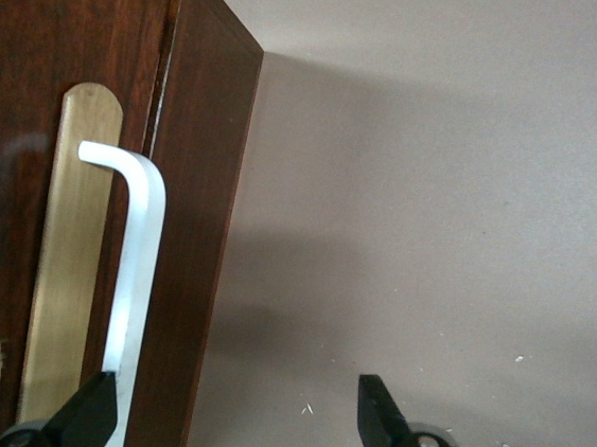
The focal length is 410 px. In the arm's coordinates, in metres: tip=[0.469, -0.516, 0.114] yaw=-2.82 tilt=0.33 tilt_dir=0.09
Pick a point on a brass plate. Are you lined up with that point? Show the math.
Brass plate: pixel (70, 256)
Where the gripper would land: (306, 328)
Offset right in the image ≈ -0.053 m
Offset up in the image ≈ 0.058 m
Image right, in the arm's axes = (cos(yaw), sin(yaw)) = (cos(-2.82), sin(-2.82)) = (-0.949, -0.316)
Image up, in the arm's axes = (-sin(yaw), cos(yaw)) = (0.316, -0.949)
Move = offset right × image right + offset up × image up = -0.053 × (-0.949, -0.316) + 0.058 × (0.316, -0.949) = (0.069, -0.038) m
Goal = tip + move = (0.469, -0.516) + (0.069, -0.038) = (0.538, -0.554) m
Distance to move = √(0.069² + (-0.038)²) = 0.079 m
Lined up (within 0.02 m)? 0.079 ≥ 0.02, so no
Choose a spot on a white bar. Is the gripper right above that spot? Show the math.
White bar: pixel (137, 256)
Where the gripper would land: (306, 328)
Offset right in the image ≈ -0.023 m
Offset up in the image ≈ 0.057 m
Image right, in the arm's axes = (cos(yaw), sin(yaw)) = (cos(-2.82), sin(-2.82)) = (-0.949, -0.316)
Image up, in the arm's axes = (-sin(yaw), cos(yaw)) = (0.316, -0.949)
Move = offset right × image right + offset up × image up = -0.023 × (-0.949, -0.316) + 0.057 × (0.316, -0.949) = (0.040, -0.047) m
Goal = tip + move = (0.469, -0.516) + (0.040, -0.047) = (0.509, -0.563) m
Distance to move = √(0.040² + (-0.047)²) = 0.062 m
Lined up (within 0.02 m)? 0.062 ≥ 0.02, so no
